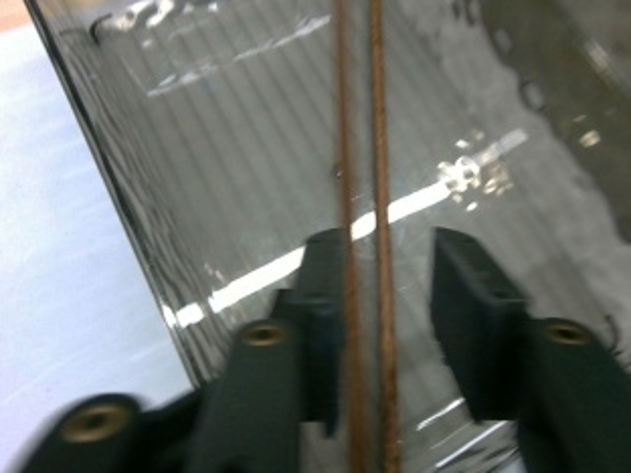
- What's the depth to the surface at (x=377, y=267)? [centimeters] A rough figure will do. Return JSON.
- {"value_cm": 19}
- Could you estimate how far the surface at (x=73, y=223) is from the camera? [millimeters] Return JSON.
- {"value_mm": 196}
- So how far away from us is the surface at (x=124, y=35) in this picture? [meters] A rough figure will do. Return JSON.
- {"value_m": 0.22}
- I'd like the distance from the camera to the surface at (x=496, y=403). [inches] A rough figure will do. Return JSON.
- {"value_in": 3}
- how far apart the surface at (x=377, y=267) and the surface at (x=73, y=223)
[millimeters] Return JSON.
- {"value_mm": 132}
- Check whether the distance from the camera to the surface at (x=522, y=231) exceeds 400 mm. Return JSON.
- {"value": false}
